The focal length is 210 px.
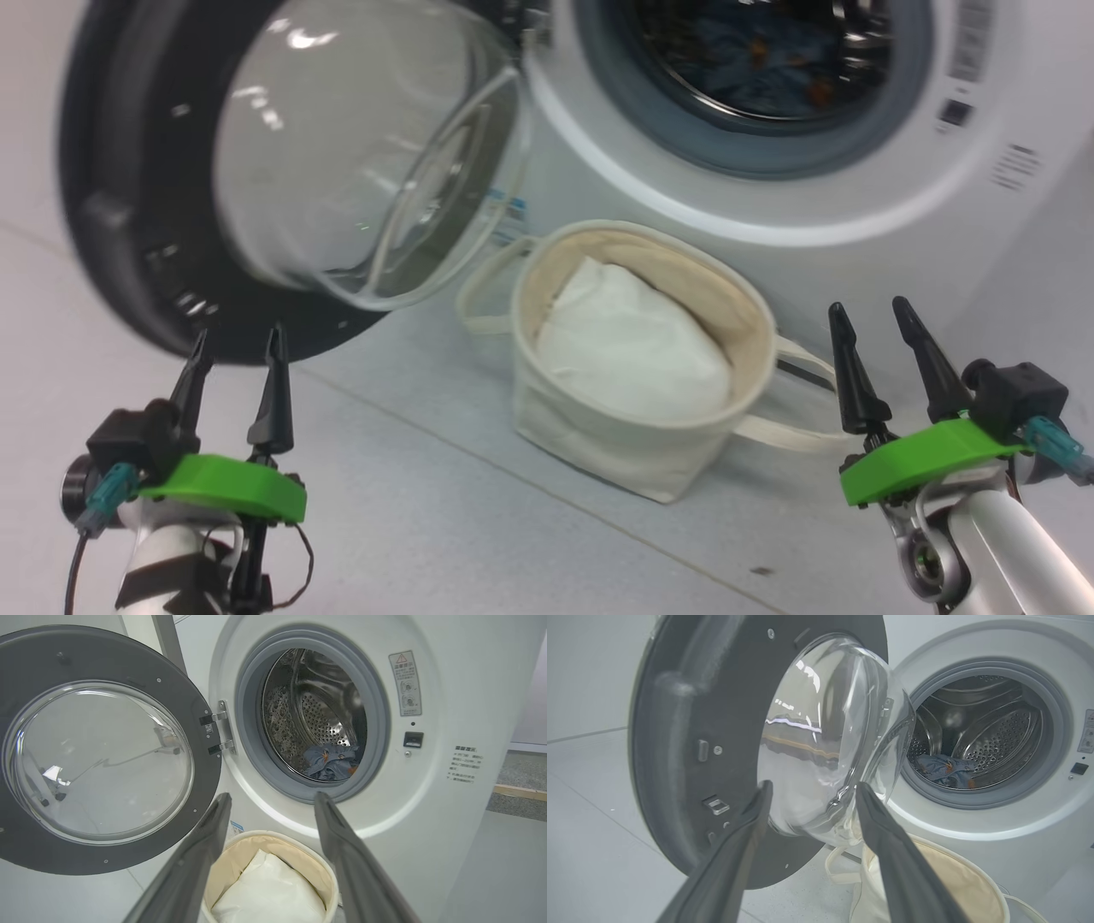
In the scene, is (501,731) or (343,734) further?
(343,734)

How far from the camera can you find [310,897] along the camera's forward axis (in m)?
0.49

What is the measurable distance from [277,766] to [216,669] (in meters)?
0.28

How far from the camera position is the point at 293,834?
531mm

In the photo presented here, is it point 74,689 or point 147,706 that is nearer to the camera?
point 74,689

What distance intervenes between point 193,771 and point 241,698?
203 millimetres

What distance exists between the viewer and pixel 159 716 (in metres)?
0.42

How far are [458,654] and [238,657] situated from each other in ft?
1.17

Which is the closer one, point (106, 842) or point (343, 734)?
point (106, 842)

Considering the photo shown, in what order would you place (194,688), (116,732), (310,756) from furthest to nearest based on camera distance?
(310,756), (194,688), (116,732)

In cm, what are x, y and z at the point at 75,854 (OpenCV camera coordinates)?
(-36.5, 16.4, 37.8)

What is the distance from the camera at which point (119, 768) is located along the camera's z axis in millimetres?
403

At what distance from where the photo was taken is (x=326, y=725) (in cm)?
74.4

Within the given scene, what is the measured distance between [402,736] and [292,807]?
0.30 metres

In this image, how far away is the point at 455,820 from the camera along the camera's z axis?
287 mm

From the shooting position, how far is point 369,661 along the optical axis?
0.960 feet

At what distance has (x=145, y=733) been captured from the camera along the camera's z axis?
0.42 metres

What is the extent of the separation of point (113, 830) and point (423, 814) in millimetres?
563

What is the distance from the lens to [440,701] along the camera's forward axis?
0.25m

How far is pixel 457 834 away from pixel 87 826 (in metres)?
0.62

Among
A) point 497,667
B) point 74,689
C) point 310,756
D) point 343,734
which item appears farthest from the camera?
point 343,734

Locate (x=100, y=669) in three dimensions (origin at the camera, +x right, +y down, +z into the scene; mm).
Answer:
(-289, -164, 344)

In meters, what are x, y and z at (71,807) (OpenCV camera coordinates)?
(-0.357, 0.071, 0.363)
